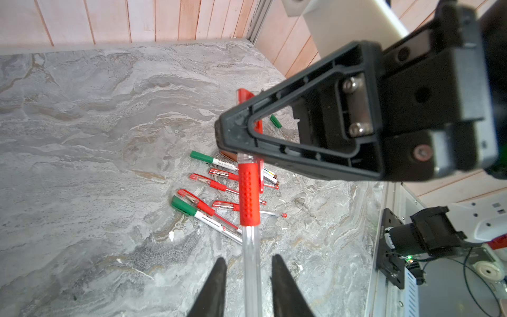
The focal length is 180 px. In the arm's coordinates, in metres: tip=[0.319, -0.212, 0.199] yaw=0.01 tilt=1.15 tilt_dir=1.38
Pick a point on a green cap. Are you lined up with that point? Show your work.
Green cap: pixel (178, 204)
Spot straight below the gripper: (241, 268)
Offset right in the image: about -0.037 m
Offset up in the image: about 0.101 m
Image right, in the arm's axes = (cos(yaw), sin(yaw)) = (cos(0.01), sin(0.01)) = (1.000, 0.010)
Image up, in the arm's axes = (-sin(yaw), cos(yaw)) = (-0.010, 1.000)
Move = offset right * image right + offset up * image up = -0.037 * (1.000, 0.010) + 0.101 * (-0.010, 1.000) = (-0.038, 0.101) m
Goal = tip + move = (0.319, -0.212) + (-0.038, 0.101) = (0.281, -0.111) m
Length of the move = sqrt((-0.038)^2 + 0.101^2) = 0.108 m
Lined up (within 0.02 m)? 0.108 >= 0.02, so no
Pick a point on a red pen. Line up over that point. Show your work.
Red pen: pixel (206, 181)
Spot straight below the gripper: (241, 268)
Offset right in the image: about 0.000 m
Offset up in the image: about 0.148 m
Image right, in the arm's axes = (cos(yaw), sin(yaw)) = (cos(0.01), sin(0.01)) = (1.000, 0.010)
Image up, in the arm's axes = (-sin(yaw), cos(yaw)) = (-0.010, 1.000)
Move = offset right * image right + offset up * image up = 0.000 * (1.000, 0.010) + 0.148 * (-0.010, 1.000) = (-0.001, 0.148) m
Goal = tip + move = (0.319, -0.212) + (-0.001, 0.148) = (0.318, -0.064) m
Length of the move = sqrt((-0.001)^2 + 0.148^2) = 0.148 m
Lined up before the move (within 0.02 m)? 0.148 >= 0.02, so no
